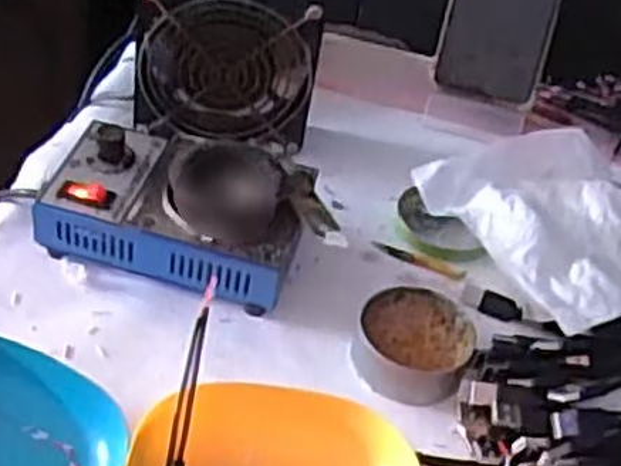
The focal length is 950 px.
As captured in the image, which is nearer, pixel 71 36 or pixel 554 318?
pixel 554 318

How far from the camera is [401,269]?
0.60 metres

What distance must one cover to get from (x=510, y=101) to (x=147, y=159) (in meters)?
0.27

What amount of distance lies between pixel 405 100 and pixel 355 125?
50mm

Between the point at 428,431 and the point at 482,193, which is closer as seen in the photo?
the point at 428,431

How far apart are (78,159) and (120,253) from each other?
68 mm

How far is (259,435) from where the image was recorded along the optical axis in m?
0.49

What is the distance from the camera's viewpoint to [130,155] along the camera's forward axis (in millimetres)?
581

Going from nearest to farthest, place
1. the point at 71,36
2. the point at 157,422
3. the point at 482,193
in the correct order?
1. the point at 157,422
2. the point at 482,193
3. the point at 71,36

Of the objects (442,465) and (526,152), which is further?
(526,152)

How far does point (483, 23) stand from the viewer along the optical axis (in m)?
0.70

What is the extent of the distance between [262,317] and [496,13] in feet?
0.96

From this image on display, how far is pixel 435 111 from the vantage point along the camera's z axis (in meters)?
0.72

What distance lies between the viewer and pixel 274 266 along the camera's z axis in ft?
1.75

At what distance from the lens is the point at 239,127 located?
0.65 metres

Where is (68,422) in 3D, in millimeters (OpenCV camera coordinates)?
(-122, 96, 469)

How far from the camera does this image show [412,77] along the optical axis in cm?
73.2

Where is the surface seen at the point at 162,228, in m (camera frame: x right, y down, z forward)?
(-0.084, -0.003, 0.540)

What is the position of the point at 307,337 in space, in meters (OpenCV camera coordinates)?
(-0.002, 0.061, 0.553)

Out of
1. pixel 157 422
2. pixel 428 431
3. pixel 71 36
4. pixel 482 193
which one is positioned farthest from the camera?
pixel 71 36

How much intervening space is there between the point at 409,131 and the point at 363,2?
142 millimetres

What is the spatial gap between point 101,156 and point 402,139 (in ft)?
0.76

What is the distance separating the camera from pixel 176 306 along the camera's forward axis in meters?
0.54
